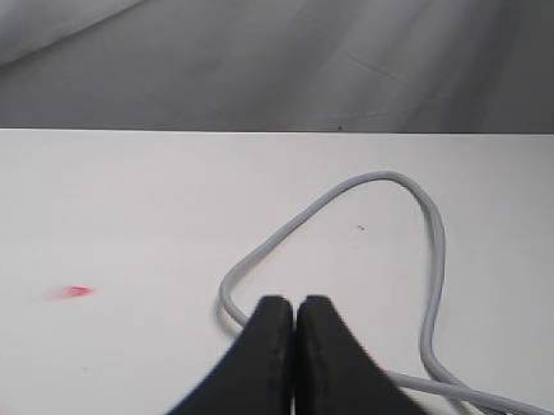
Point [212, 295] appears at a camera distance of 439mm.
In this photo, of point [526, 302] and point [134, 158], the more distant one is point [134, 158].
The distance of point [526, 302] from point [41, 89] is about 762mm.
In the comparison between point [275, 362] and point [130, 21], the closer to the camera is point [275, 362].
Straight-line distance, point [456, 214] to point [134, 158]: 311mm.
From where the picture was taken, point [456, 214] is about 540mm away.
